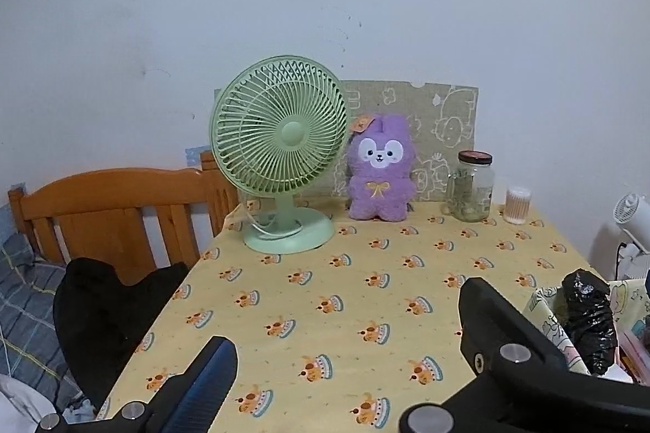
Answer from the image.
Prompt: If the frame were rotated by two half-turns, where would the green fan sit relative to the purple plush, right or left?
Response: left

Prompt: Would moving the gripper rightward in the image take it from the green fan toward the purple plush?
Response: yes

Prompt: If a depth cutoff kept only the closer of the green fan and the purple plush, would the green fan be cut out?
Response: no

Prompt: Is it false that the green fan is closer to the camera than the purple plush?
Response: no

